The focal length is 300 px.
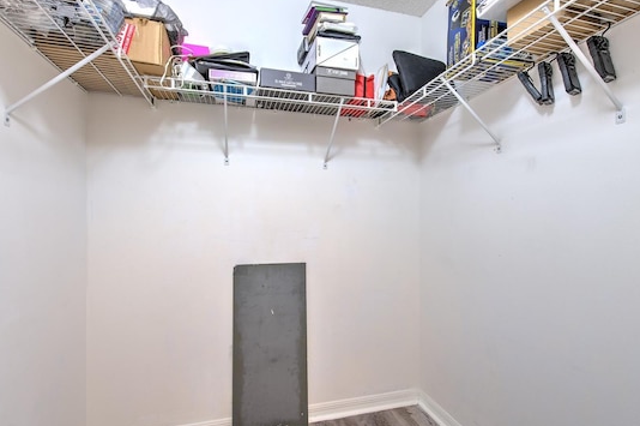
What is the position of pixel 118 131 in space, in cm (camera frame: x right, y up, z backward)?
(-110, 44, -165)

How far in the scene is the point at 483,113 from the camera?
161 centimetres

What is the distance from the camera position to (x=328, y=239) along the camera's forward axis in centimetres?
195

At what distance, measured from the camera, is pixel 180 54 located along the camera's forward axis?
157 cm

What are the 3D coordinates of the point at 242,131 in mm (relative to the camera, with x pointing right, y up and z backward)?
(-460, 479, -1814)

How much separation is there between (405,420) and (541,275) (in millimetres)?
1281

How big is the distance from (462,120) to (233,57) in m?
1.29

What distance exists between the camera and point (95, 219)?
1.61m

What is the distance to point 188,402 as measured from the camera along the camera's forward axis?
5.57ft

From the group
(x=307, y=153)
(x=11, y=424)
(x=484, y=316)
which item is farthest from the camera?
(x=307, y=153)

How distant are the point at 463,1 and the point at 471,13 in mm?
115

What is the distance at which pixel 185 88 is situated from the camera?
1505 millimetres

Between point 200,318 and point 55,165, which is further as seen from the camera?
point 200,318

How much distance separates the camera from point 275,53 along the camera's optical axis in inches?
74.0

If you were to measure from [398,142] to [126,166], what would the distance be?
167 centimetres

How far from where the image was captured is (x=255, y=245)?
1.83 m

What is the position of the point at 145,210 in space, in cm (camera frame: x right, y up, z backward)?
(-97, 1, -168)

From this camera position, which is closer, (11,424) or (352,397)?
(11,424)

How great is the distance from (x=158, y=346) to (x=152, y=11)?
5.48ft

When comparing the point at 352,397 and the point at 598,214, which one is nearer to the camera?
the point at 598,214

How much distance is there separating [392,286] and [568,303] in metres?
1.02

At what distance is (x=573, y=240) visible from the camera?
117 cm

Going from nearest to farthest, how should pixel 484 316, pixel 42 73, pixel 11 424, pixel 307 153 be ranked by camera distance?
1. pixel 11 424
2. pixel 42 73
3. pixel 484 316
4. pixel 307 153
